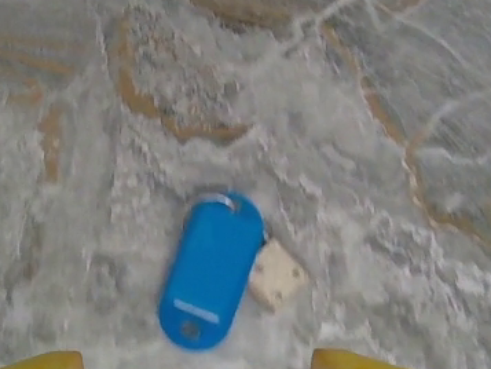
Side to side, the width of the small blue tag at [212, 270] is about 2 cm.
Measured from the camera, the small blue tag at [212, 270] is 16 cm away.
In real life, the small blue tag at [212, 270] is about 5 cm long.
